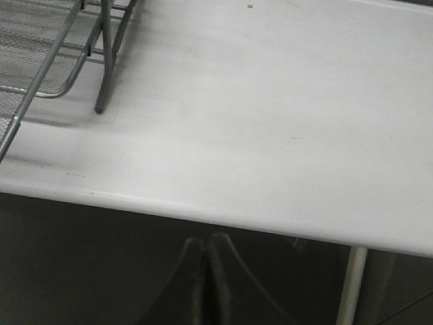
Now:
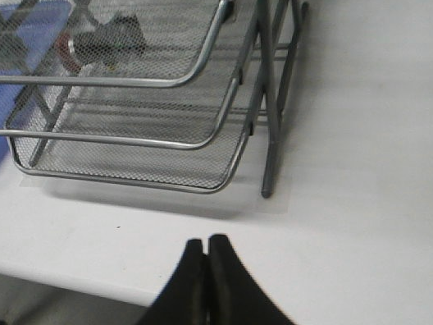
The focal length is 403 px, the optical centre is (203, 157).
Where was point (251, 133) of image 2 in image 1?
[89, 54]
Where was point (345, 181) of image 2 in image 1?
[157, 106]
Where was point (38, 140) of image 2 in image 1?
out of view
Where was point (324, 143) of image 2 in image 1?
[146, 81]
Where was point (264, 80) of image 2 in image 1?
[102, 19]
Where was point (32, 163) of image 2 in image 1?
out of view
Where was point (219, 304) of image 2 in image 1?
on the gripper
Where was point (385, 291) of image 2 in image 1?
[174, 172]
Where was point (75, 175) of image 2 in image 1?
out of view
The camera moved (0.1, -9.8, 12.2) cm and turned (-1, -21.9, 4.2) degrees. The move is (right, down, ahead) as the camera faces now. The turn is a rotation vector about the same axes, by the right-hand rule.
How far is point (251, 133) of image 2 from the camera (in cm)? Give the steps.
Same point in image 1: (89, 54)
Lens distortion: small
Without the rotation = (89, 54) rotated by (1, 21.9, -4.2) degrees = (239, 53)
Shift in y = 53 − 133 = -80 px
Pixels from centre = 53 − 157 = -104 px
Depth = (focal length × move down − pixels from centre × move ahead) ÷ shift = (403 × (-9.8) − (-104) × 12.2) ÷ (-80) = (-3949.4 − (-1268.8)) ÷ (-80) = -2680.6 ÷ (-80) = 33.5 cm
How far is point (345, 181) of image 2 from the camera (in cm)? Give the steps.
Same point in image 1: (157, 106)
Lens distortion: small
Without the rotation = (157, 106) rotated by (1, 21.9, -4.2) degrees = (310, 95)
Shift in y = 95 − 181 = -86 px
Pixels from centre = 95 − 157 = -62 px
Depth = (focal length × move down − pixels from centre × move ahead) ÷ shift = (403 × (-9.8) − (-62) × 12.2) ÷ (-86) = (-3949.4 − (-756.4)) ÷ (-86) = -3193 ÷ (-86) = 37.1 cm
